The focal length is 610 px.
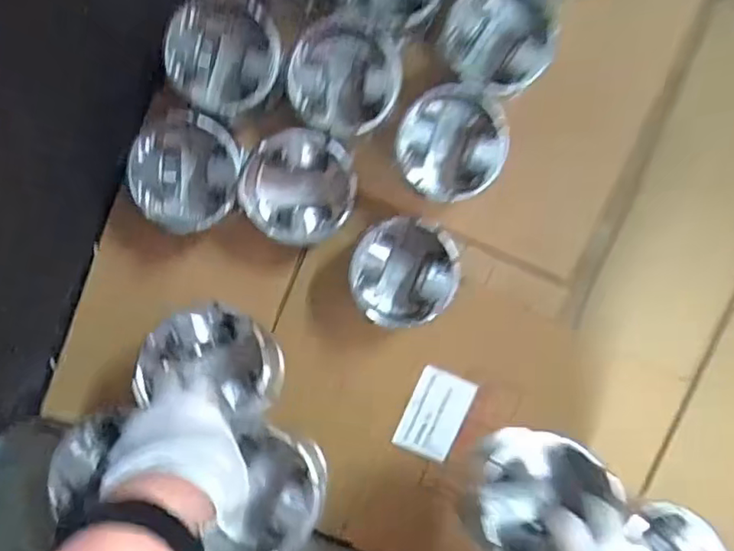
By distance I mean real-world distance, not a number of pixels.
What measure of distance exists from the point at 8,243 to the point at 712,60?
2.275 ft

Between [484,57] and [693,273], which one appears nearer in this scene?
[484,57]

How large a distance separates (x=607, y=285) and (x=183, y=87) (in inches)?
18.61

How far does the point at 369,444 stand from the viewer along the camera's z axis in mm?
667

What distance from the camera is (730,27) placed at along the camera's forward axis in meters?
0.602

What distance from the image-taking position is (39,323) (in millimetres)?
603

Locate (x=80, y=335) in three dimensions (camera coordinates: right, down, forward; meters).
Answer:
(-0.297, 0.062, 0.644)

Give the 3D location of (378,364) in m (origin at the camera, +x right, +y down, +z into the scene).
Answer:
(0.013, 0.097, 0.663)

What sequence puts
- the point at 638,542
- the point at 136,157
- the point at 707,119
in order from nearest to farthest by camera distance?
the point at 638,542
the point at 136,157
the point at 707,119

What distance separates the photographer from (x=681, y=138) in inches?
24.62

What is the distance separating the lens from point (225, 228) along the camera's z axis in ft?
2.065

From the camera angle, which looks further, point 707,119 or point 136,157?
point 707,119

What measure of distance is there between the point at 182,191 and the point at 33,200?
0.126m

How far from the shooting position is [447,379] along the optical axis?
2.142 ft

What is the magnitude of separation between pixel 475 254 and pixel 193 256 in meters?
0.294

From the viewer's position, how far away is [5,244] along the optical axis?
0.528m

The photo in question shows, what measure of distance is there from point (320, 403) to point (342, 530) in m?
0.138

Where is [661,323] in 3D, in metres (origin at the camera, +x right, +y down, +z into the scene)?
(0.325, 0.053, 0.656)

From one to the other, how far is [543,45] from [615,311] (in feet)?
0.959

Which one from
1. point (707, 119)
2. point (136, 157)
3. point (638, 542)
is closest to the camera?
point (638, 542)

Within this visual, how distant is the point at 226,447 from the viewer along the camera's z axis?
40.5 cm

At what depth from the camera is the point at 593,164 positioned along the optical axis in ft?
2.060

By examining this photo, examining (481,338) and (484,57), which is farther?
(481,338)
